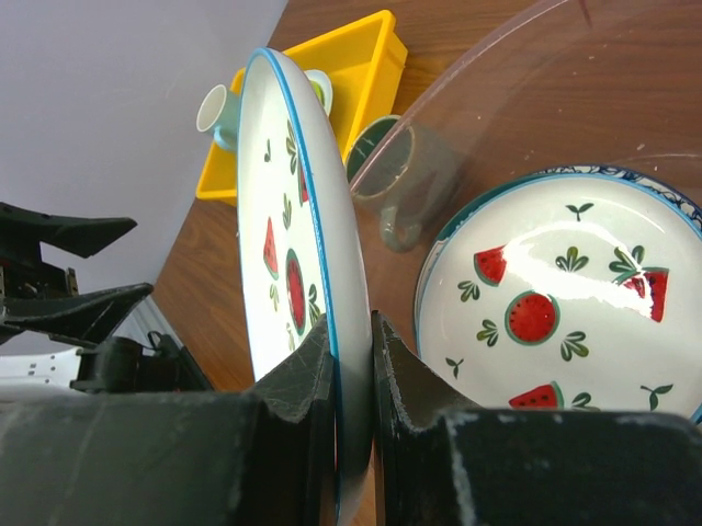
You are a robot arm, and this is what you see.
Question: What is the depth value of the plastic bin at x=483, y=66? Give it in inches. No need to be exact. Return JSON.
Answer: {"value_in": 11}

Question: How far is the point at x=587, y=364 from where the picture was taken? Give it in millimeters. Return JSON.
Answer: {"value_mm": 271}

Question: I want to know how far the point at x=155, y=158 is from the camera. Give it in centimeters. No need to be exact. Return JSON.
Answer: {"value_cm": 83}

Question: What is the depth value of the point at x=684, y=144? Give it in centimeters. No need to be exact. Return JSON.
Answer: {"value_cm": 33}

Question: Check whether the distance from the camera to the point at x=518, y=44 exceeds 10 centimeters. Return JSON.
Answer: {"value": true}

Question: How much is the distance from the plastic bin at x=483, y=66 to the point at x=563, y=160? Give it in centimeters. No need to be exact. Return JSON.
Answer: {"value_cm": 15}

